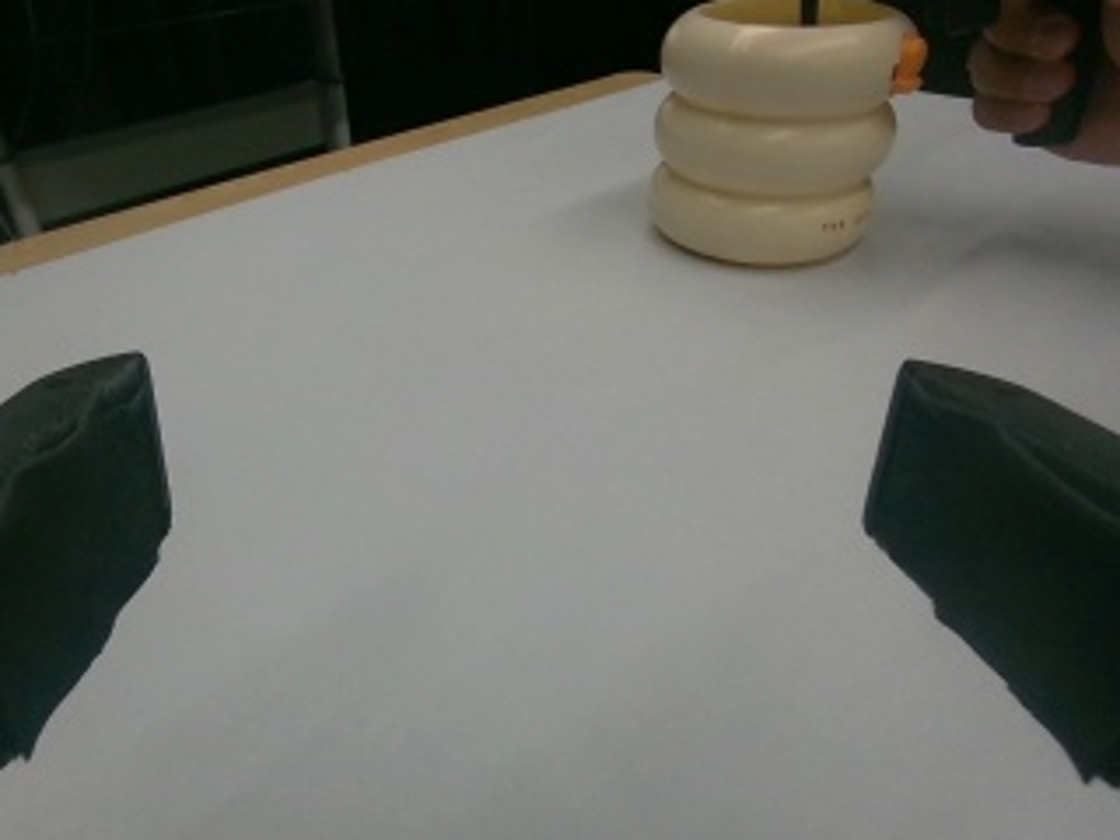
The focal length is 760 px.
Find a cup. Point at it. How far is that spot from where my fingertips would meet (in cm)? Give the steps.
Where the fingertips would meet: at (530, 433), depth ≈ 11.2 cm
Cup: at (775, 127), depth ≈ 31.1 cm
Ahead = object depth − fingertip depth = 31.1 − 11.2 = 19.9 cm
Right of the fingertips ≈ 11.9 cm
Down from the fingertips ≈ -12.3 cm
Distance = √(ahead² + right² + down²) = √(19.9² + 11.9² + (-12.3)²) = 26.2 cm
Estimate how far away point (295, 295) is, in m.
0.348
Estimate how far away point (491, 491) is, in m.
0.235
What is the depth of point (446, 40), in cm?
194.1
